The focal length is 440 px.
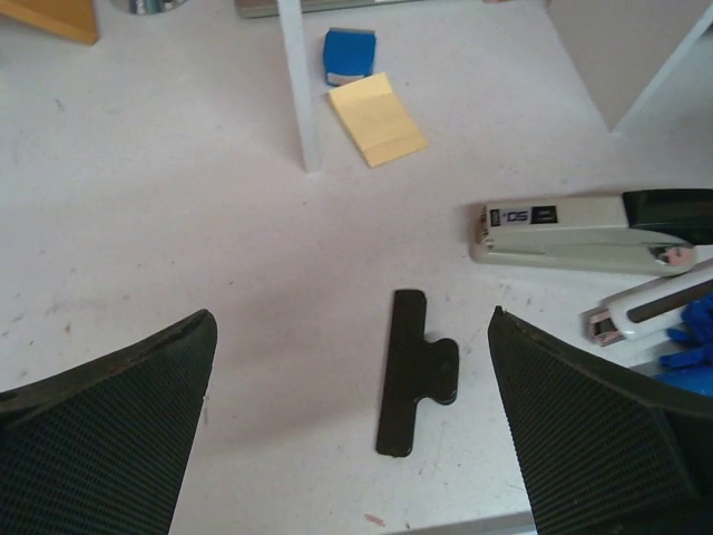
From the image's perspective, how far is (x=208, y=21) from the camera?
397 mm

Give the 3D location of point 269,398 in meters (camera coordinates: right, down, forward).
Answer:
(-0.053, 0.079, 0.262)

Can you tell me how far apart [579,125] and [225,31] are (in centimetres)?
31.7

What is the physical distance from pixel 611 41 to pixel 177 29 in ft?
1.199

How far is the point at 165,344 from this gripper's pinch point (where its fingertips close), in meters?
0.061

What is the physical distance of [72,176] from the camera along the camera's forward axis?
327 mm

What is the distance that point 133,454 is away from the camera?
93 mm

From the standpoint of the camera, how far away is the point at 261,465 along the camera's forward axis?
247 millimetres

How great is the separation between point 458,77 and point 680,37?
0.154 metres

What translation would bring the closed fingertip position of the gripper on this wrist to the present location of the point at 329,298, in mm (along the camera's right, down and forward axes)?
(-16, 3, 139)

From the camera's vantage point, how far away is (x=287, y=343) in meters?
0.276

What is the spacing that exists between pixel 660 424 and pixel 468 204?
0.264 m

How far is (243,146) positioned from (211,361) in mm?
234

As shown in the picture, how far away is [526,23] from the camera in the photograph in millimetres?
400

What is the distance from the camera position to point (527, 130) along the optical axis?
0.349m

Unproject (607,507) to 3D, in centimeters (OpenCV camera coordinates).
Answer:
(4.7, 4.5, 8.1)

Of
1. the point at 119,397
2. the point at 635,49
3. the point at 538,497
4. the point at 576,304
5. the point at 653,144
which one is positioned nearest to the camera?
the point at 119,397

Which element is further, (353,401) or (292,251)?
(292,251)

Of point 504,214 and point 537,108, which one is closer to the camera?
point 504,214

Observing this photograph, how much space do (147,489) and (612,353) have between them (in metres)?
0.274

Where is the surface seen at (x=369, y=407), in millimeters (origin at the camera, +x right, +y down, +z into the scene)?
(7, 83, 260)

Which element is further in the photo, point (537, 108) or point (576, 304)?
point (537, 108)

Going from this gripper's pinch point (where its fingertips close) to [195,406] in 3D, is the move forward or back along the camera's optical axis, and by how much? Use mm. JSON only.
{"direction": "back", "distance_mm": 19}

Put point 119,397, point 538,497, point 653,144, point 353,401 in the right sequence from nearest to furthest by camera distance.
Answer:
point 119,397 → point 538,497 → point 353,401 → point 653,144

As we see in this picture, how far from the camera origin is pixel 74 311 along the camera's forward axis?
28.3 cm

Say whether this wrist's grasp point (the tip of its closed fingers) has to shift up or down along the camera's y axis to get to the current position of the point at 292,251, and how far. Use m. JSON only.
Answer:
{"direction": "up", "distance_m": 0.029}

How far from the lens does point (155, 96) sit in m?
0.360
